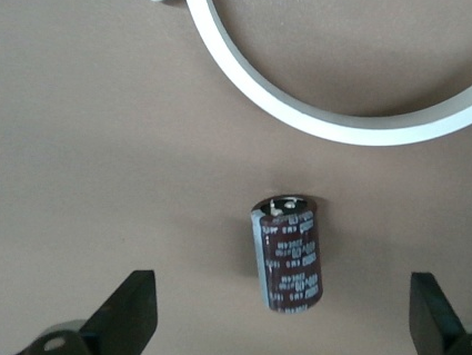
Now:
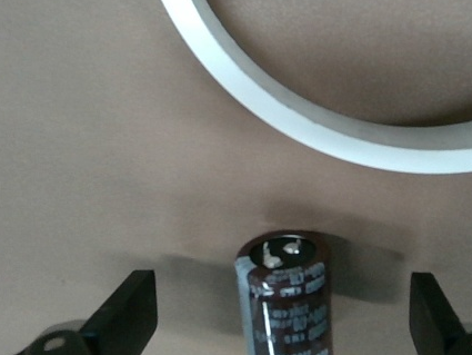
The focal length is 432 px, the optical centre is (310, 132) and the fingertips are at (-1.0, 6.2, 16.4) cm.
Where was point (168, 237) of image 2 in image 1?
[200, 202]
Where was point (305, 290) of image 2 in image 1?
[299, 228]
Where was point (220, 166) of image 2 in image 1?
[238, 148]
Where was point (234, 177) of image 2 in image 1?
[249, 156]
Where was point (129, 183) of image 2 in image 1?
[172, 163]
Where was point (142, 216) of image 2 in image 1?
[181, 188]
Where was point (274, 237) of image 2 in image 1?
[277, 199]
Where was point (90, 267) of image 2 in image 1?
[143, 228]
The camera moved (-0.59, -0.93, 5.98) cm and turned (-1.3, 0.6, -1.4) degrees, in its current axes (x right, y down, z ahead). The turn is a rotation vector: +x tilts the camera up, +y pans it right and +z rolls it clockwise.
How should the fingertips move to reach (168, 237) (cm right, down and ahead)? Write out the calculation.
In image 1: (200, 202)
Lens distortion: small
Without the rotation = (200, 202) rotated by (1.3, -0.6, 1.4) degrees = (194, 189)
Shift in y = 189 - 237 = -48 px
Pixels from centre = 189 - 132 = 57 px
Depth = (focal length * move down - pixels from centre * move ahead) / shift = (432 * (-0.93) - 57 * 5.98) / (-48) = (-401.76 - 340.86) / (-48) = -742.62 / (-48) = 15.5 cm
Right of the camera = (x - centre x) * depth / focal length = (168 - 310) * 15.5 / 432 = -5.1 cm
Down from the camera = (y - centre y) * depth / focal length = (237 - 132) * 15.5 / 432 = 3.8 cm
From the fingertips = (right, down, depth) - fingertips = (-5.1, 3.8, 15.5) - (-1.0, 6.2, 16.4) = (-4.1, -2.4, -0.9) cm
Between the fingers? no
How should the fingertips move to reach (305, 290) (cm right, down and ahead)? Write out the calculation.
In image 1: (299, 228)
Lens distortion: small
Without the rotation = (299, 228) rotated by (1.3, -0.6, 1.4) degrees = (292, 217)
Shift in y = 217 - 290 = -73 px
Pixels from centre = 217 - 132 = 85 px
Depth = (focal length * move down - pixels from centre * move ahead) / shift = (432 * (-0.93) - 85 * 5.98) / (-73) = (-401.76 - 508.3) / (-73) = -910.06 / (-73) = 12.5 cm
Right of the camera = (x - centre x) * depth / focal length = (305 - 310) * 12.5 / 432 = -0.1 cm
Down from the camera = (y - centre y) * depth / focal length = (290 - 132) * 12.5 / 432 = 4.6 cm
From the fingertips = (right, down, depth) - fingertips = (-0.1, 4.6, 12.5) - (-1.0, 6.2, 16.4) = (0.9, -1.6, -3.9) cm
Between the fingers? no
